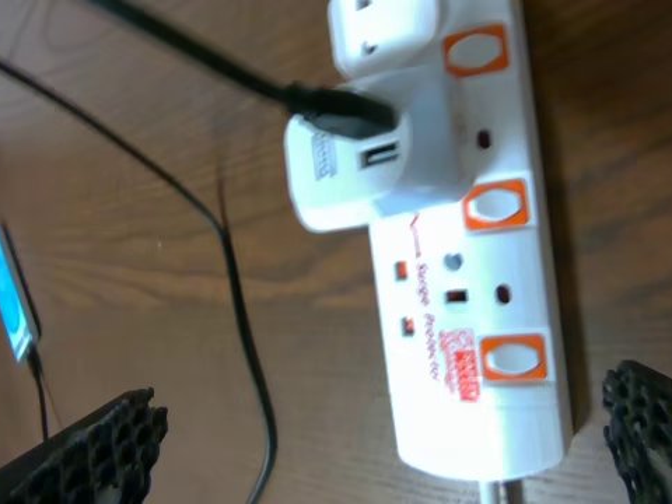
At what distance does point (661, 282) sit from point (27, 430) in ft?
2.068

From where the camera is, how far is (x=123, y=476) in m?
0.091

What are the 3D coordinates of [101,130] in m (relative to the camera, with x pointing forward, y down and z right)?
(0.375, -0.097, -0.188)

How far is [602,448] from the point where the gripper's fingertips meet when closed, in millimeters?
47

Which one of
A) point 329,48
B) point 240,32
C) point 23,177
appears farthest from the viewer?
point 23,177

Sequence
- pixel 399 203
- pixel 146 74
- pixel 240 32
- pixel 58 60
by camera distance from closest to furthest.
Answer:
pixel 399 203, pixel 240 32, pixel 146 74, pixel 58 60

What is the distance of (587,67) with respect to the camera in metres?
0.154

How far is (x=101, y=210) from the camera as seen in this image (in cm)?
38.4

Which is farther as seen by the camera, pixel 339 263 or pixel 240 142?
pixel 240 142

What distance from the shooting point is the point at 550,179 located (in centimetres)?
16.4

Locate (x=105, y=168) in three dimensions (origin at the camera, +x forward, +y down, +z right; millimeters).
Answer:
(374, -67, -184)

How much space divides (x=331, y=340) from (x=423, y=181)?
0.125 metres

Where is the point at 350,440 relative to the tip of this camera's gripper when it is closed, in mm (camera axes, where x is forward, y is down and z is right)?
(140, 63, 2)

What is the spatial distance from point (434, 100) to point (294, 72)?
128 millimetres

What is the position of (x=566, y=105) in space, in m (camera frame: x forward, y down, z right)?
(0.159, -0.053, 0.084)

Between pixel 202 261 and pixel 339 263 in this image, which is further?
pixel 202 261

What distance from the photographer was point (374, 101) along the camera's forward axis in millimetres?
128

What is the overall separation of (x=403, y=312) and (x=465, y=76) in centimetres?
9.1

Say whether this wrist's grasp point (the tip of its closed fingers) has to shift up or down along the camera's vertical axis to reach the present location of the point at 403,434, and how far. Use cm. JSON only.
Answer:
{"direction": "down", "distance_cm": 4.0}

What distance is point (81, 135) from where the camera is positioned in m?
0.396

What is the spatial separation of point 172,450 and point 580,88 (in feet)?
1.137

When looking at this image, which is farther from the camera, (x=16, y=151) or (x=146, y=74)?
(x=16, y=151)

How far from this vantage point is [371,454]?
227 millimetres

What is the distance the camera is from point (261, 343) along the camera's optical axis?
273 mm

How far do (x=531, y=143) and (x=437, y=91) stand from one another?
1.73 inches

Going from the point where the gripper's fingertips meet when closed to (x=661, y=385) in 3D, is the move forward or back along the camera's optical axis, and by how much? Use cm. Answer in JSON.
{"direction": "back", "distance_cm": 2.0}

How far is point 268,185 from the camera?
25.9cm
